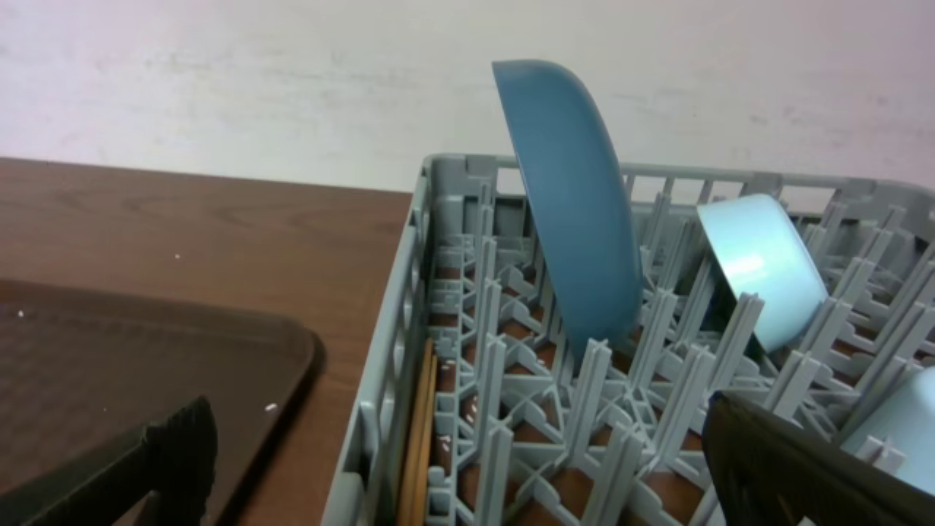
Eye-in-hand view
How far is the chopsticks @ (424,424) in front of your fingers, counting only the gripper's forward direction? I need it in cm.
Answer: 13.5
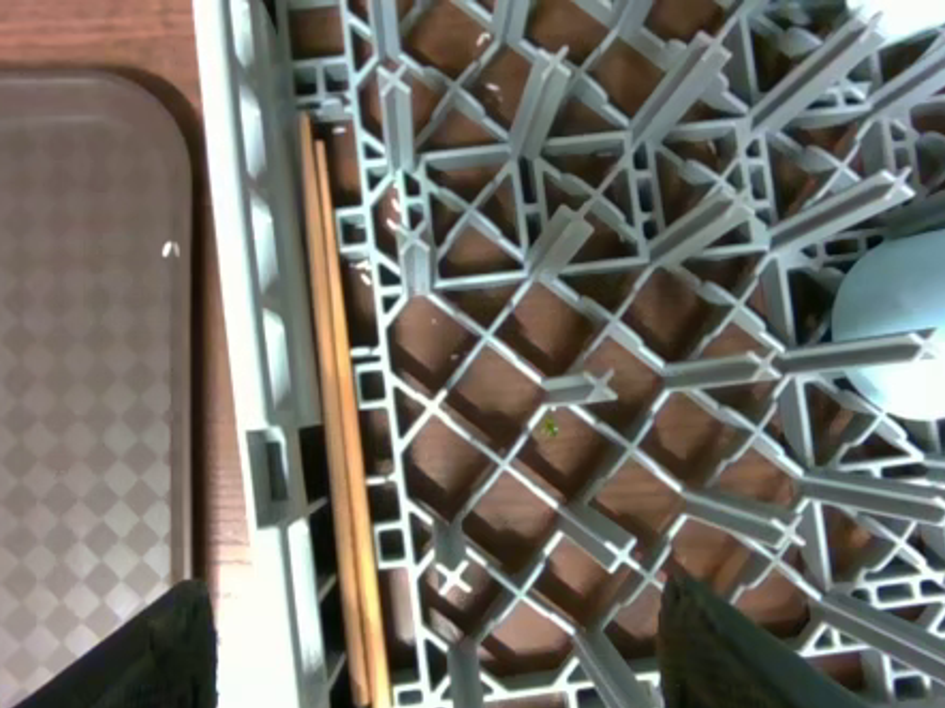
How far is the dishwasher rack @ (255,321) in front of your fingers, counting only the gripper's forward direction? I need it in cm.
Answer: 12.7
